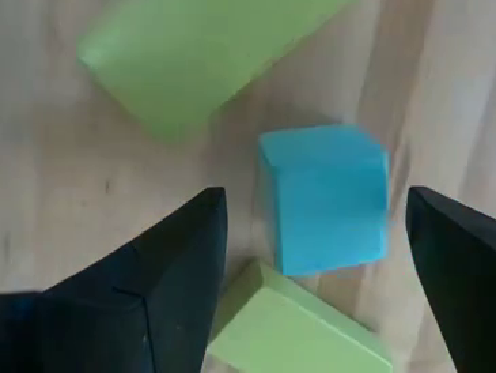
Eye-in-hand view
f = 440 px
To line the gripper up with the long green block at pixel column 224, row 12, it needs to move 2.2 cm to the left.
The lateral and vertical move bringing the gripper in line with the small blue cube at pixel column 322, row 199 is 0.0 cm to the left and 0.4 cm up.
